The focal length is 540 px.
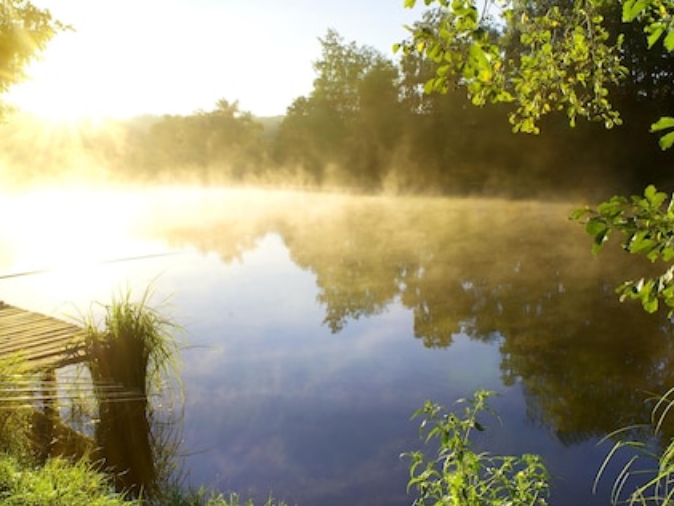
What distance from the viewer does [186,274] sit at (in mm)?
10347

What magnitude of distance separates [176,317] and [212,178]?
33532mm

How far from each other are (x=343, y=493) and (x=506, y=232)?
1178cm

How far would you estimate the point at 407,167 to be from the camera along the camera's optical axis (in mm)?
27723

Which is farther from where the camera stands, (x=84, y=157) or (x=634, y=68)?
(x=84, y=157)

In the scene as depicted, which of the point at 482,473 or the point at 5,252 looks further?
the point at 5,252

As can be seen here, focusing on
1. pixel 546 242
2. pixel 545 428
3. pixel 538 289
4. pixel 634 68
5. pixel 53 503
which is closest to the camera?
pixel 53 503

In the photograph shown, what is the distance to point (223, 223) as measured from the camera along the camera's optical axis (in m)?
17.6

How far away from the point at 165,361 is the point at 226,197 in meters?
23.7

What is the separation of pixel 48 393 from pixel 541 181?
22604 millimetres

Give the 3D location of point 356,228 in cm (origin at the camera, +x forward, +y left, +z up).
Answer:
(1579, -52, 73)

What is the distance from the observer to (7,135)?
45.0 meters

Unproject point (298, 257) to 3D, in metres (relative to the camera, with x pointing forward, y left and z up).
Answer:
(12.08, 0.88, -0.08)

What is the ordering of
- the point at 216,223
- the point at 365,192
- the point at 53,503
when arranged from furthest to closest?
the point at 365,192 → the point at 216,223 → the point at 53,503

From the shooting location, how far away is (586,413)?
490 cm

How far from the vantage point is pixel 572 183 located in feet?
74.9

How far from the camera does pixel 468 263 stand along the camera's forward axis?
11.1 metres

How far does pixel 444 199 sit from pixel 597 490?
19.7 meters

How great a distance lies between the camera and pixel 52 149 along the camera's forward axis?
145 ft

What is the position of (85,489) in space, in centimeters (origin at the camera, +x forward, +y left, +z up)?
(311, 150, -140)

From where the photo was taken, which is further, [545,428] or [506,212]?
[506,212]

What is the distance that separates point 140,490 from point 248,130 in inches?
1593

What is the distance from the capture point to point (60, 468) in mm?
3425
